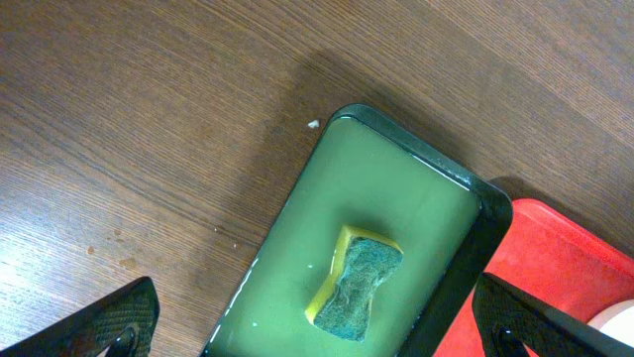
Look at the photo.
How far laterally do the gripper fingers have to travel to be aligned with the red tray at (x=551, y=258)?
Something like 25.1 centimetres right.
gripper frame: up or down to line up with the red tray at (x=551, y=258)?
Shift down.
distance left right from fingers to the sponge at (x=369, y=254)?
Estimate: 4.4 centimetres right.
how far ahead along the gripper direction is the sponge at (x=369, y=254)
15.0 centimetres in the pointing direction.
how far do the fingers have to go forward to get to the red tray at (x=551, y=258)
19.9 centimetres in the pointing direction.
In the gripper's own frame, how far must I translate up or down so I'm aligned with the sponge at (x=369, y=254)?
You'd move 10.8 centimetres down.
